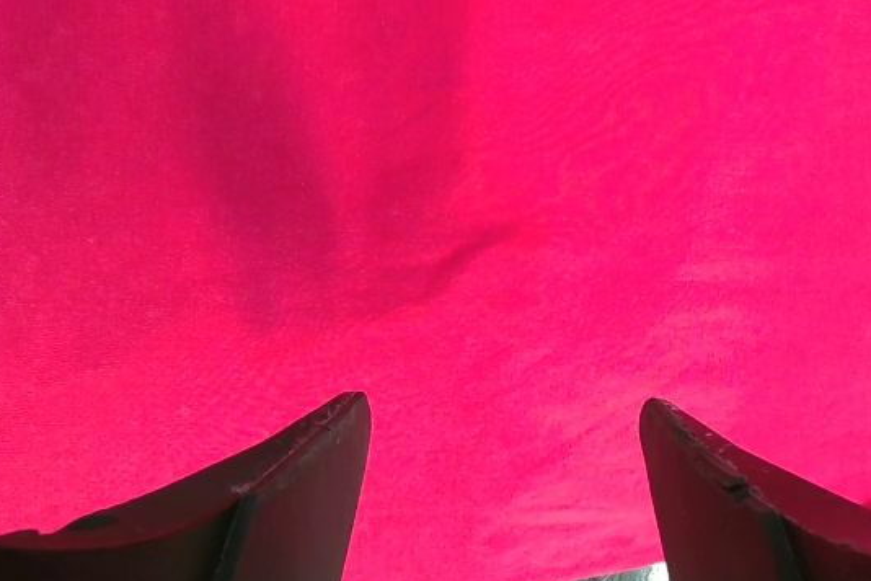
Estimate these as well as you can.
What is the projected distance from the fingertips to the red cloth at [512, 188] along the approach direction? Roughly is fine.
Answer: 6cm
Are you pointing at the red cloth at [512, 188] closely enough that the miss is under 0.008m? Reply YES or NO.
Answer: NO
